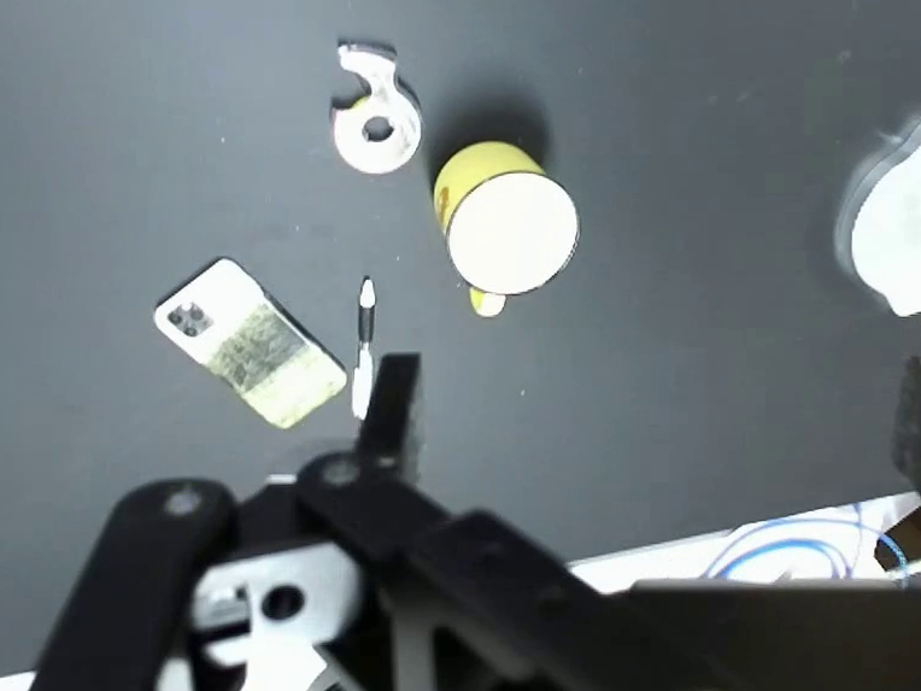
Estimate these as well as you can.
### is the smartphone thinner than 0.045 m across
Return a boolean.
False

